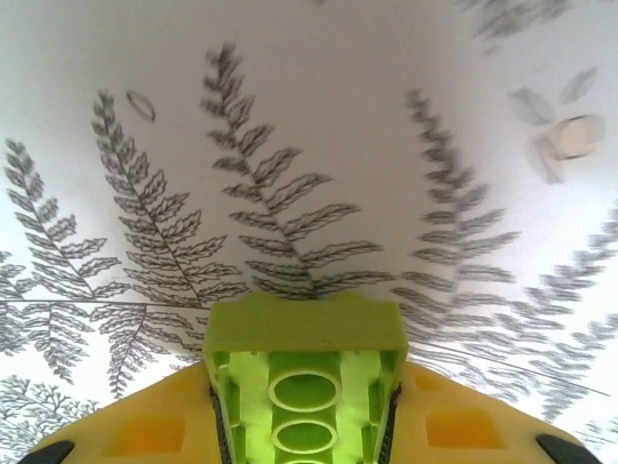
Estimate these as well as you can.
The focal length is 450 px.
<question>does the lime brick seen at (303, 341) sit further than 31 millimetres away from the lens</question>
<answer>Yep</answer>
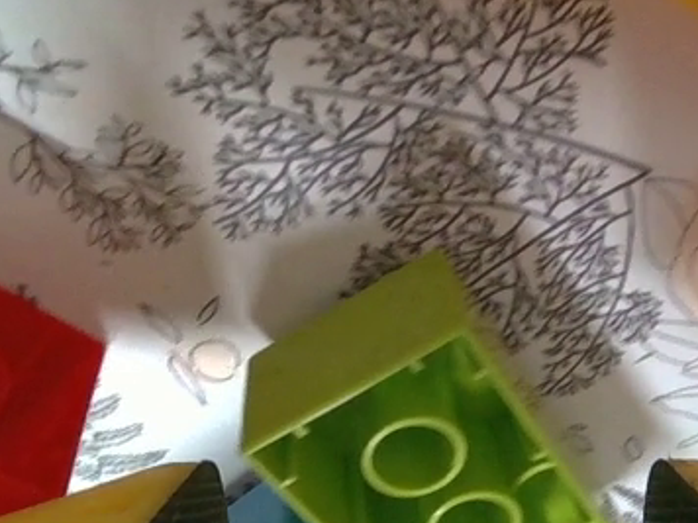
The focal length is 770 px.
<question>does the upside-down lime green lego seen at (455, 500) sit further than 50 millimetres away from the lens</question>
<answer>Yep</answer>
